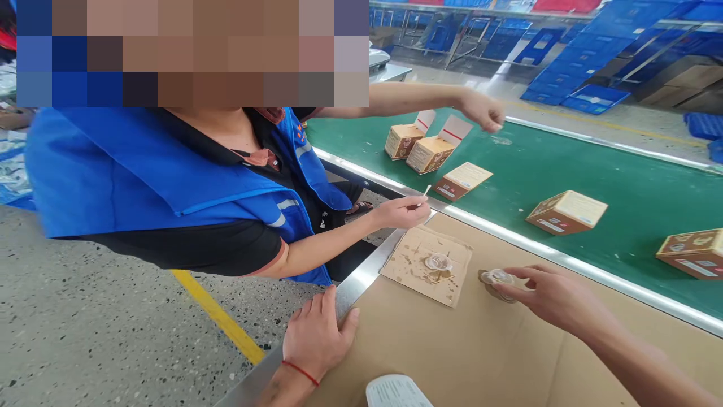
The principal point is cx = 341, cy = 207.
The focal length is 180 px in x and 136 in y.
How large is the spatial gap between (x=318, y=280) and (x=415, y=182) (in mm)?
469

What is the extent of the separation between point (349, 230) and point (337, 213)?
26.8cm

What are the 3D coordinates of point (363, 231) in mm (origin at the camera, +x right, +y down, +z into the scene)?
(42, 60, 339)

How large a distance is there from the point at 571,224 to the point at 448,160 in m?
0.340

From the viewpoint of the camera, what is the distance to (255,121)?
0.837 ft

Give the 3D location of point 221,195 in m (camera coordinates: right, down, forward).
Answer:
(-0.124, -0.015, 0.188)

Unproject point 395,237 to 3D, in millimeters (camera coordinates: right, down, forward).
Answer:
(122, 91, 406)

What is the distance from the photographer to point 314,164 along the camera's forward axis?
0.423 metres

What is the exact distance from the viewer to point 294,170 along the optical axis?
350mm

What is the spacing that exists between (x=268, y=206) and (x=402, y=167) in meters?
0.446

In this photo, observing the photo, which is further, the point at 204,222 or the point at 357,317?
the point at 357,317

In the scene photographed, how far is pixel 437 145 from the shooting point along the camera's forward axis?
1.519ft

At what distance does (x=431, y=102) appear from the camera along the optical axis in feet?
1.240

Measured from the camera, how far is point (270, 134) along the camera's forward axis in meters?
0.277

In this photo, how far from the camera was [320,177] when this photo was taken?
463 mm

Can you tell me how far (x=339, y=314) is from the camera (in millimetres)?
316

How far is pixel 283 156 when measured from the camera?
0.312 metres

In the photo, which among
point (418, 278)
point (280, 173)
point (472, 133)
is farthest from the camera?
point (472, 133)

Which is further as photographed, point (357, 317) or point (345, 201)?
point (345, 201)

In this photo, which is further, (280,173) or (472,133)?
(472,133)

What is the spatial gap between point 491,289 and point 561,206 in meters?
0.283

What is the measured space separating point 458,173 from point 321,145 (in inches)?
17.15

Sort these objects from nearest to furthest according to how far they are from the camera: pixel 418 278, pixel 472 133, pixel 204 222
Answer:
1. pixel 204 222
2. pixel 418 278
3. pixel 472 133
